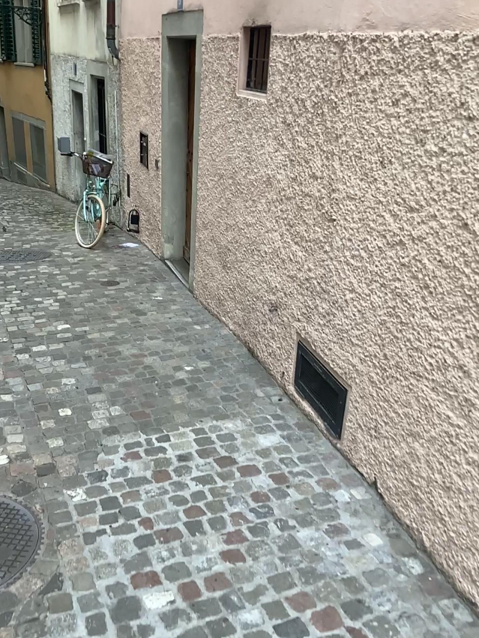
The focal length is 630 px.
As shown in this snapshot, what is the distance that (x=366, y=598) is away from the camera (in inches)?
84.6

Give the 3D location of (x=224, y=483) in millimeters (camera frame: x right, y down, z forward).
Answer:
(-67, 731, 2775)

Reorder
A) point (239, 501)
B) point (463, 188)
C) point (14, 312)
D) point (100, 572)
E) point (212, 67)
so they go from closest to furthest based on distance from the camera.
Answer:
point (463, 188), point (100, 572), point (239, 501), point (212, 67), point (14, 312)

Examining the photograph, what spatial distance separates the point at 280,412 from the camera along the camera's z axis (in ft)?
11.3

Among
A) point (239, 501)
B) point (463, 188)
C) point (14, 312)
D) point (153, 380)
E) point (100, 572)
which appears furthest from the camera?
point (14, 312)

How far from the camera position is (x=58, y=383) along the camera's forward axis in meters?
3.73

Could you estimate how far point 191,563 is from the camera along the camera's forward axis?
2.27 m

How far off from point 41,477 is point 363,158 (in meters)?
1.97

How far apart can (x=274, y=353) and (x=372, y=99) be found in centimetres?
167

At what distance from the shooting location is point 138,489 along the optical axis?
2709 mm

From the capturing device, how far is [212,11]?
14.1 feet

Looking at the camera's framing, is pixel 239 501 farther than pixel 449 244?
Yes

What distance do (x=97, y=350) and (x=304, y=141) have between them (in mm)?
1996

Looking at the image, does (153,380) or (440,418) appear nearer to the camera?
(440,418)

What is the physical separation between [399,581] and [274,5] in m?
2.98

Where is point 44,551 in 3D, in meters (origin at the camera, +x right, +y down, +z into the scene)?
(-0.72, 0.86, 2.30)

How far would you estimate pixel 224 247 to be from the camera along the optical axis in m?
4.60

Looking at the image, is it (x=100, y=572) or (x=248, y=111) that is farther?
(x=248, y=111)

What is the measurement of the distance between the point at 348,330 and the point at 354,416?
1.30ft

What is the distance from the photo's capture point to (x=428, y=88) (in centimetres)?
221

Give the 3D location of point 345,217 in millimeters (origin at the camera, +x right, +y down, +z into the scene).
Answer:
(482, -459, 2860)

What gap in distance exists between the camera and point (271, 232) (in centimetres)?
374

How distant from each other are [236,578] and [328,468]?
0.86m
